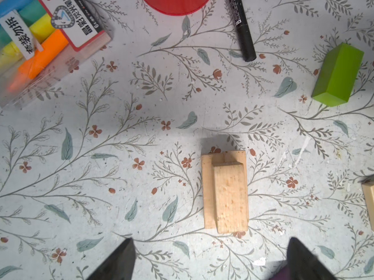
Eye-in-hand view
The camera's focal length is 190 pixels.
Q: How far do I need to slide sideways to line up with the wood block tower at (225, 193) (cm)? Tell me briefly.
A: Just about 1.6 cm right.
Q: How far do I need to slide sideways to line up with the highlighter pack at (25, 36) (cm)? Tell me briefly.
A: Just about 19.9 cm left.
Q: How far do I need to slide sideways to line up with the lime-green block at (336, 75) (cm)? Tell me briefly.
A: Just about 15.0 cm right.
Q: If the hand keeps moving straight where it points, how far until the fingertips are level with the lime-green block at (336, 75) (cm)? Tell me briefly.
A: Close to 16.9 cm.
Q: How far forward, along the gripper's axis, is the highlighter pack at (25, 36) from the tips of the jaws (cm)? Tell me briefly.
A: Around 17.5 cm forward.
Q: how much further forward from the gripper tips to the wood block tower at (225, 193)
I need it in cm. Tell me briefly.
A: Around 8.0 cm forward.
